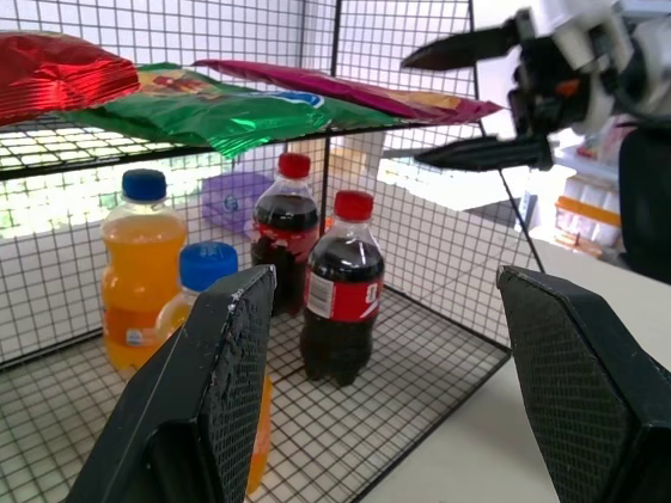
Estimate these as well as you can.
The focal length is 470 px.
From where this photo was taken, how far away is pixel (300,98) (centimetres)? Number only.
22.6
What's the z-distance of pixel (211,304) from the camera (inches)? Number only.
3.0
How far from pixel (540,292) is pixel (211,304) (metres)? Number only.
0.057
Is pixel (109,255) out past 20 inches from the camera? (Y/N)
N
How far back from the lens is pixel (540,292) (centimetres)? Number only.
8.4
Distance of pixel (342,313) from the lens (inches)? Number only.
13.5
